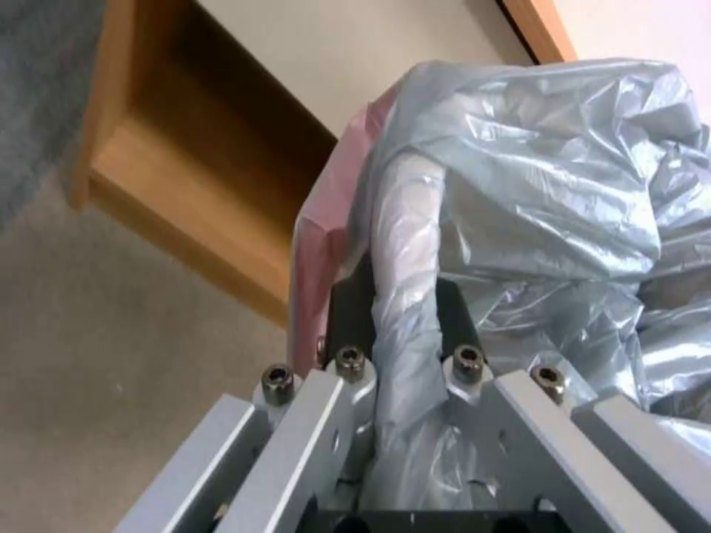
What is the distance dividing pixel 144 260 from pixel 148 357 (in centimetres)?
9.5

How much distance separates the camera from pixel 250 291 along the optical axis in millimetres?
490

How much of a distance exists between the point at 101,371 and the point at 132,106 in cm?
23.5

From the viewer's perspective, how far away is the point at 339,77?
0.290 metres

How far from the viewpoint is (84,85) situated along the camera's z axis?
1.595 ft

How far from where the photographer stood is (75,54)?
49.1 cm

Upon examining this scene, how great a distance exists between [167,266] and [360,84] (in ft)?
1.058

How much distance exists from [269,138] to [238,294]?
195 millimetres

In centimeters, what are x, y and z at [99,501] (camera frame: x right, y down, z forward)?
(-24.2, 16.9, 34.3)

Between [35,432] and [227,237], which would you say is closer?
[35,432]

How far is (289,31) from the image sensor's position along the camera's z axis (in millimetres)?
274

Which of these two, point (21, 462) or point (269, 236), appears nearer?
point (21, 462)

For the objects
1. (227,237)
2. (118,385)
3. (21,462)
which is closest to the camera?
(21,462)

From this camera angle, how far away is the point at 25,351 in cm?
35.3

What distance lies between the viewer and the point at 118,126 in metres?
0.417

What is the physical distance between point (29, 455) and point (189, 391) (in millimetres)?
144

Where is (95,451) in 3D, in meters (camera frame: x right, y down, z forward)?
(-0.256, 0.138, 0.356)

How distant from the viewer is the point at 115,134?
16.25 inches

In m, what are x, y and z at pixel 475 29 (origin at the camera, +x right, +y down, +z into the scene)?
(0.084, -0.123, 0.252)

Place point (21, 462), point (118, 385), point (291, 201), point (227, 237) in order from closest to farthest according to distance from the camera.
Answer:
point (21, 462) → point (118, 385) → point (227, 237) → point (291, 201)

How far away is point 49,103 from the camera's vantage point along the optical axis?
0.448 m

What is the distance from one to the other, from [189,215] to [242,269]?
7.9 centimetres
